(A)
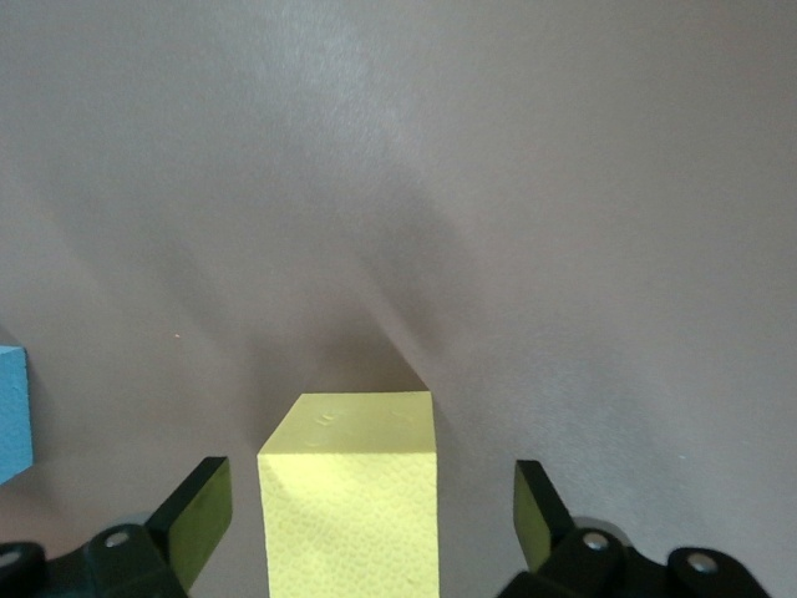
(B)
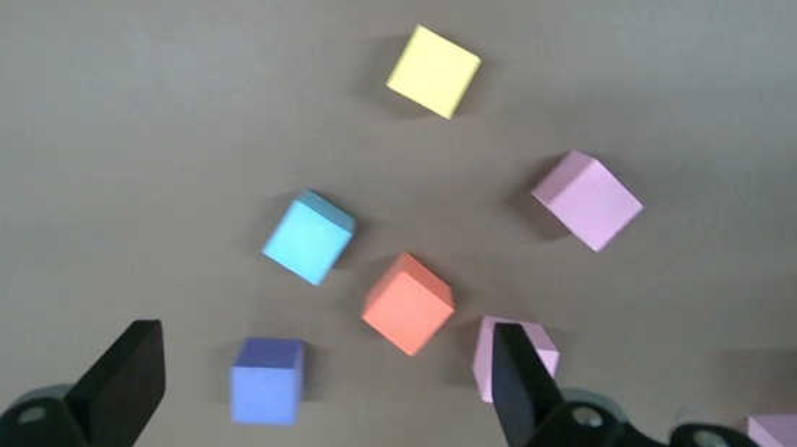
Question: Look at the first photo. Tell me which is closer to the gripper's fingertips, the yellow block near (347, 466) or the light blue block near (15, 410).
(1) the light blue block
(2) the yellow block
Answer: (2) the yellow block

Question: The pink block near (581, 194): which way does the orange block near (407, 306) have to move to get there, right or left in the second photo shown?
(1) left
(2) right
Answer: (2) right

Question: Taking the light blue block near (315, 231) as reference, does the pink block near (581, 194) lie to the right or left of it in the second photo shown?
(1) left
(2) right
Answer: (2) right

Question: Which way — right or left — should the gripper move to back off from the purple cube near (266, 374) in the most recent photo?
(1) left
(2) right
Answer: (2) right

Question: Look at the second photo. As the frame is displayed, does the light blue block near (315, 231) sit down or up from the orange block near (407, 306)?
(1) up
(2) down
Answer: (1) up

